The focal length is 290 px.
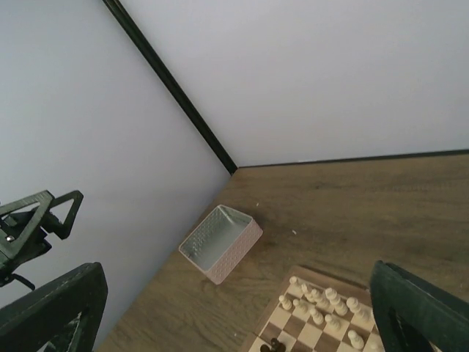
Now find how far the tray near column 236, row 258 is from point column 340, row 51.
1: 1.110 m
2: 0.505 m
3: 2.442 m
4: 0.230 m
2
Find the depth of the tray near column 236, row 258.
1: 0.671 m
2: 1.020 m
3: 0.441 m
1
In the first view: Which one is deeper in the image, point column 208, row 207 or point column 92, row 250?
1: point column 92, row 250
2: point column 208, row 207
2
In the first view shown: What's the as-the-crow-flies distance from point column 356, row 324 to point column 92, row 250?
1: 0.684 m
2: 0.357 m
1
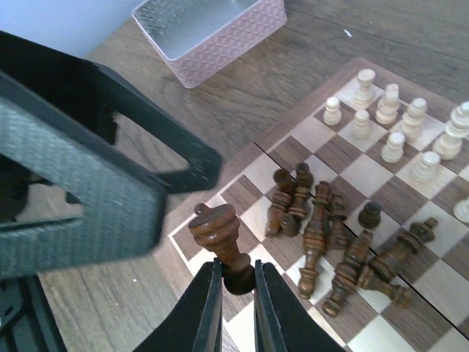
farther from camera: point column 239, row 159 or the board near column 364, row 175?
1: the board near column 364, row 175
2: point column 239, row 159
2
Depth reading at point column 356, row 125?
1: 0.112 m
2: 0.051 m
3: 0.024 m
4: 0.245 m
4
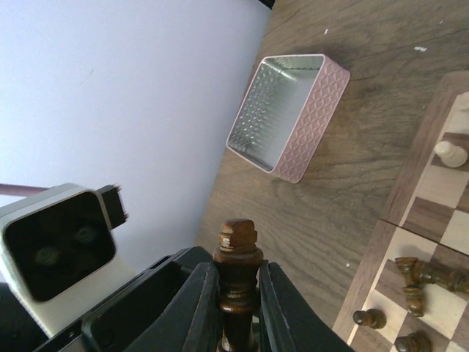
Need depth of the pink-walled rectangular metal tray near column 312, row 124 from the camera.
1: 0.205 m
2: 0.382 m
2
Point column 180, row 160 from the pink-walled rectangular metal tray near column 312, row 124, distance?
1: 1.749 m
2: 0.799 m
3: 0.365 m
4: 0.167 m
3
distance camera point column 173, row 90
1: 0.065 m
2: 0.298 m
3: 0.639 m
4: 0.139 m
3
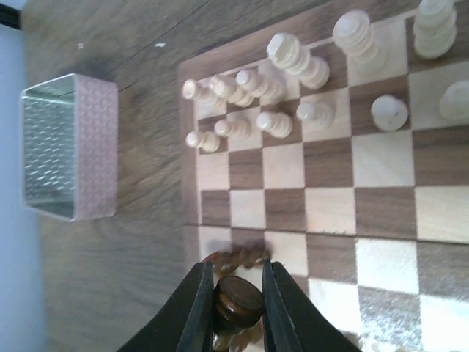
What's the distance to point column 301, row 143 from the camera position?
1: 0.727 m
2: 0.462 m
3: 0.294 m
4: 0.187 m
4
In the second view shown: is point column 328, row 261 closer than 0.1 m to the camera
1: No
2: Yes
1
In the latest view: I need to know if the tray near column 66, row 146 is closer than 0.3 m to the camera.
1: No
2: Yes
1
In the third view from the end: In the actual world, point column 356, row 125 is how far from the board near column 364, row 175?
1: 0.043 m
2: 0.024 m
1
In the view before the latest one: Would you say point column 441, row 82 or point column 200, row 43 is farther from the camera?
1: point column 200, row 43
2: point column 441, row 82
1
